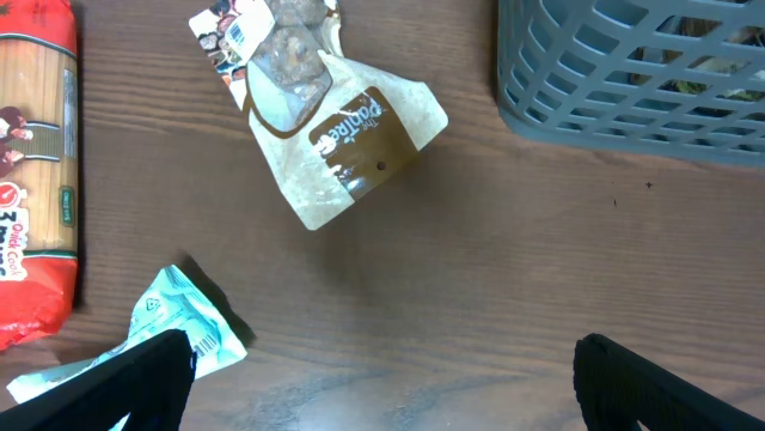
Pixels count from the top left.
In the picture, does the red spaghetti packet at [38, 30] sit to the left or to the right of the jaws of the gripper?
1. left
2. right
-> 1.
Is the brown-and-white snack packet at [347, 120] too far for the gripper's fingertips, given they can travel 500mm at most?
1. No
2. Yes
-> 1.
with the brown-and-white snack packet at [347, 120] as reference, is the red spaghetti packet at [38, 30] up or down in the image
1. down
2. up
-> 2.
